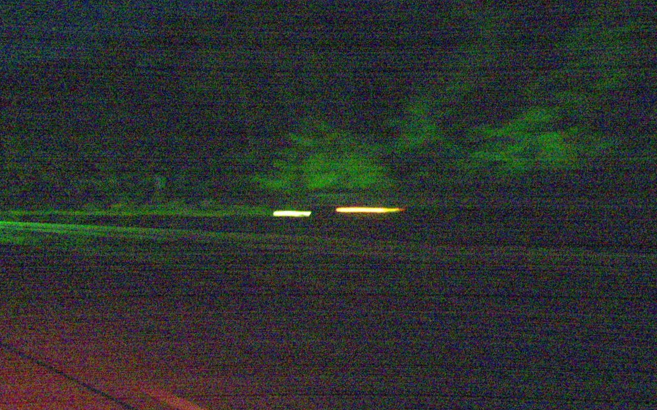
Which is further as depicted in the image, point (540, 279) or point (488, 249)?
point (488, 249)

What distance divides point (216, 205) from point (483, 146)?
2053 centimetres

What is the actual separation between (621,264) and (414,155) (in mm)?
23893

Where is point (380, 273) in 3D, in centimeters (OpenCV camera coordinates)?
(84, 109, 839)

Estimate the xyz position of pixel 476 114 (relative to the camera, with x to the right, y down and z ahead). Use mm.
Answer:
(8281, -4911, 28743)

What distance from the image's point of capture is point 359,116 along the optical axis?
122 ft

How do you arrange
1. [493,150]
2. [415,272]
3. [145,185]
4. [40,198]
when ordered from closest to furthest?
[415,272] → [493,150] → [145,185] → [40,198]

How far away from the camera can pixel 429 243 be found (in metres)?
7.92

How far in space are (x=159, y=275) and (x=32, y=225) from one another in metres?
10.6

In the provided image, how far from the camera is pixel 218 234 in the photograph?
11496mm

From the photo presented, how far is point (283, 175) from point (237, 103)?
34.2ft

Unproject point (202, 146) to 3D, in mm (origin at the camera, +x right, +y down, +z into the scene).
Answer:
(-12913, -5797, 53214)

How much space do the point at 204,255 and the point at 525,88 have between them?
71.4 ft

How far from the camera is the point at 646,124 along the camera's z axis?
2781 cm

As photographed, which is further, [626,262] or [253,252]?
[253,252]

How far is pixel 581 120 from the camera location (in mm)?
25664

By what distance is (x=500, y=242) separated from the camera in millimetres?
7319

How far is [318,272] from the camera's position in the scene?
9217 mm

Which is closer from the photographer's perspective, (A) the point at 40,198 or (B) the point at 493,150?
(B) the point at 493,150

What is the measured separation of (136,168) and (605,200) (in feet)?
165

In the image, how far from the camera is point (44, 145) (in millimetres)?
54150

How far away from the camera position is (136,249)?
1327cm

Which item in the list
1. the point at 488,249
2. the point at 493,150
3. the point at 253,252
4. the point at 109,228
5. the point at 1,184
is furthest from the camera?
the point at 1,184
